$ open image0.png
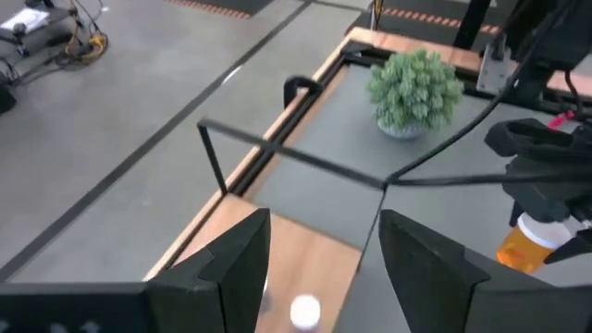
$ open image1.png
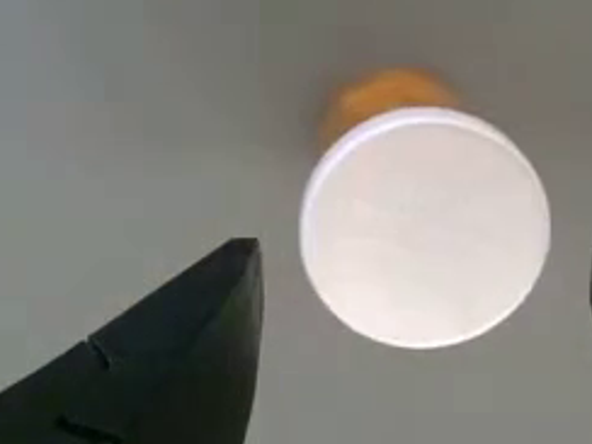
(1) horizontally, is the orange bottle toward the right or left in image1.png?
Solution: right
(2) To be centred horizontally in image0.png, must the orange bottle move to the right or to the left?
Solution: left
